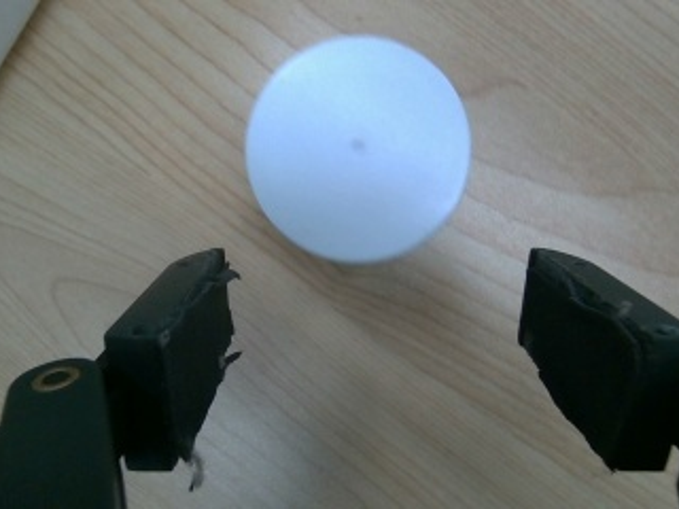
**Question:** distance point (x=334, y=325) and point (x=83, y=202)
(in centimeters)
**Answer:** 8.2

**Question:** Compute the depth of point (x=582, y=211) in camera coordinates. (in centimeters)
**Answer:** 13.4

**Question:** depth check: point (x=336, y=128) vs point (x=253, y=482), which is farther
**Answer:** point (x=253, y=482)

